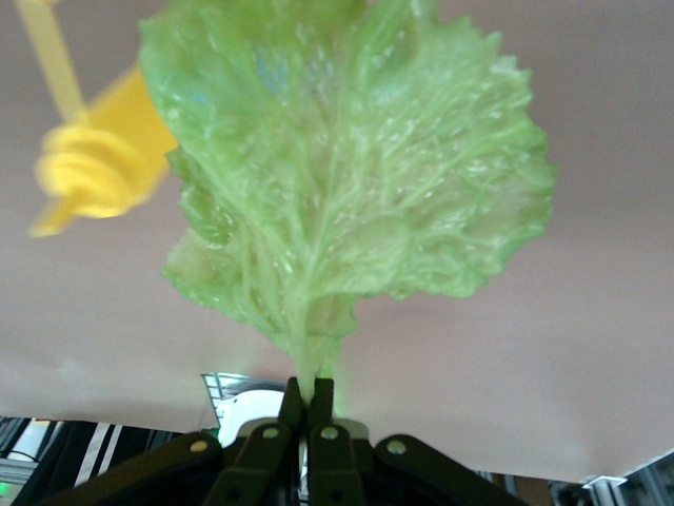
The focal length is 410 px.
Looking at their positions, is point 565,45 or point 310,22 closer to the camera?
point 310,22

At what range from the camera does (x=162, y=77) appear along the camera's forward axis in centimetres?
10.5

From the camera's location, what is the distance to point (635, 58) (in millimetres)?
256

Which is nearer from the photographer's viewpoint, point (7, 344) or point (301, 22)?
point (301, 22)

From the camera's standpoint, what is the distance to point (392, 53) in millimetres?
105

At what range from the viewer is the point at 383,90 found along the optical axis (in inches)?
4.24

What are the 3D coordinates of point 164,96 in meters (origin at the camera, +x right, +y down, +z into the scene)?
(-0.046, -0.041, 0.106)

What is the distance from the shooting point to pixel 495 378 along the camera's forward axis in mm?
547

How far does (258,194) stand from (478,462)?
0.828 meters

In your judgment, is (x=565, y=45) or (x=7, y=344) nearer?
(x=565, y=45)

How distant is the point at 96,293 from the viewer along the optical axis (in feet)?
1.604

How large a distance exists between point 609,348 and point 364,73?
509mm

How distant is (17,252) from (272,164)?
47.7 cm

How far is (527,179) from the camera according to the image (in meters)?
0.120

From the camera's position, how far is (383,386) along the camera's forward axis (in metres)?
0.590

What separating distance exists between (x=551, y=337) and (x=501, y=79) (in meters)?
0.441

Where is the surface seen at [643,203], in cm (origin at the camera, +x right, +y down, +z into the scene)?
(25.0, -4.2, 33.1)

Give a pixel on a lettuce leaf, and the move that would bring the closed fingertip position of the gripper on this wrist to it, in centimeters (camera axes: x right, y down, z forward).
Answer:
(348, 158), offset (1.3, -8.6, -5.0)
